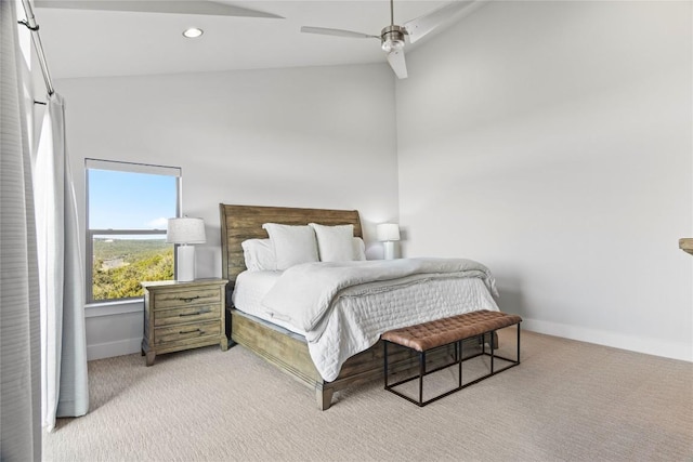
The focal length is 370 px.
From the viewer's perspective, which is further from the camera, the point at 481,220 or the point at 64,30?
the point at 481,220

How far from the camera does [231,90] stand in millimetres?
4230

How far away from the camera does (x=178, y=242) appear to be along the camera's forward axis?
11.3ft

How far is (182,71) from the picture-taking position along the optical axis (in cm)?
385

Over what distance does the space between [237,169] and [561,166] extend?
3.48 meters

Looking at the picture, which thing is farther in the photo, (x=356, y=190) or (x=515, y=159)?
(x=356, y=190)

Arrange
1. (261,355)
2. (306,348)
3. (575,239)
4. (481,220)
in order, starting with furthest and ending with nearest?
1. (481,220)
2. (575,239)
3. (261,355)
4. (306,348)

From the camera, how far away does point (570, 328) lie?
3.79 meters

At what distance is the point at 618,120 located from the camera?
347 centimetres

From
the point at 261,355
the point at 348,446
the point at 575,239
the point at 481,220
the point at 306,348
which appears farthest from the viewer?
the point at 481,220

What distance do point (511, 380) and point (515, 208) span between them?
7.14ft

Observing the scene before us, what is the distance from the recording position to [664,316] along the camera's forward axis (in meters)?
3.20

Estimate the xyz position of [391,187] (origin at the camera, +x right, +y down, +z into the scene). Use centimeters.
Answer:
(68, -66, 570)

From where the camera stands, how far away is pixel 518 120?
424 cm

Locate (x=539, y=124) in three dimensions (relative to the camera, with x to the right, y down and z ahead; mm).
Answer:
(2087, -1146, 4043)

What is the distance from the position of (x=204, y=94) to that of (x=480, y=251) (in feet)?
12.0

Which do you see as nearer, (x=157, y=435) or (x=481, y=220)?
(x=157, y=435)

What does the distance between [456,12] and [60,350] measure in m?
3.28

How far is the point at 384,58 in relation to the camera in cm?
545

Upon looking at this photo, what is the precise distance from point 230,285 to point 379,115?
3.33 metres

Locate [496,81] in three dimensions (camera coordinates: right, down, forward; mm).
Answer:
(1783, -1777, 4453)

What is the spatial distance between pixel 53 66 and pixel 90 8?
2.79 feet

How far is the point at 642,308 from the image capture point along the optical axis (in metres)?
3.32
